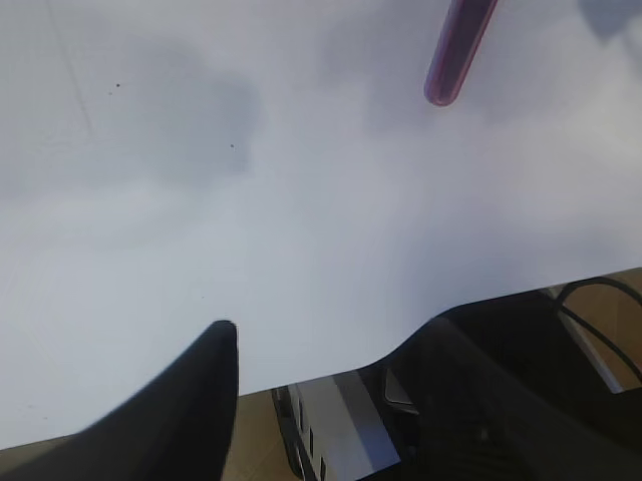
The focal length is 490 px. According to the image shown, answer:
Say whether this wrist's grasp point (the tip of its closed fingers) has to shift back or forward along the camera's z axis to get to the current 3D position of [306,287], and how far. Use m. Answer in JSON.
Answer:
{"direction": "forward", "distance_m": 0.128}

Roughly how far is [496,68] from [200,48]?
0.136 meters

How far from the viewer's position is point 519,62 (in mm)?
237

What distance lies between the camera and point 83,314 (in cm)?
23.2

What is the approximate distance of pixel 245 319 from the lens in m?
0.247

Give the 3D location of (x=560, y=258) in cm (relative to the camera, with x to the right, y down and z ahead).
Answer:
(13.0, 1.8, 27.1)

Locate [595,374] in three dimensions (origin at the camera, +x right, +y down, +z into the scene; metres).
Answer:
(0.290, 0.159, 0.528)

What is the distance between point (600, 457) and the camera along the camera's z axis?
0.066 m

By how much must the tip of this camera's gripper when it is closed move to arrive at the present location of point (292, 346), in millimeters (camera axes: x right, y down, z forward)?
(-17, 31, 135)

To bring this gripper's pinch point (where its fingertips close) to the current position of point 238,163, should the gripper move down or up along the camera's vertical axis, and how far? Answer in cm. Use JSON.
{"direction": "up", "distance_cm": 5.9}

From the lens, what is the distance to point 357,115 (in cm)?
23.0

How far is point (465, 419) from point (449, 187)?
0.171 meters

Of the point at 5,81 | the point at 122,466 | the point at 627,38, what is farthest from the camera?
the point at 627,38

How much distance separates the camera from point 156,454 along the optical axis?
2.64 inches

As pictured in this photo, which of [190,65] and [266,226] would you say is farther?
[266,226]

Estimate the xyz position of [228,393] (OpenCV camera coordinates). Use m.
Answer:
(-0.020, 0.037, 0.109)

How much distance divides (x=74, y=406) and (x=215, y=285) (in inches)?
3.58

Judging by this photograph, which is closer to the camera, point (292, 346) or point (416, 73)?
point (416, 73)

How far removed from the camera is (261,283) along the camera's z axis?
243 mm

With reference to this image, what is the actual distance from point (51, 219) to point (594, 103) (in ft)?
0.865

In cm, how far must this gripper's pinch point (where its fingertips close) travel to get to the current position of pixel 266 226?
12.3

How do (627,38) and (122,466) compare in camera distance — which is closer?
(122,466)

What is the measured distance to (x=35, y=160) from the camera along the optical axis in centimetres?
21.1

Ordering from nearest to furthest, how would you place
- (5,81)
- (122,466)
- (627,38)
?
(122,466)
(5,81)
(627,38)

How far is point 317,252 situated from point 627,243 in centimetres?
17.5

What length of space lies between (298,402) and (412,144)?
0.614 m

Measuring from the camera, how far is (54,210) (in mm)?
217
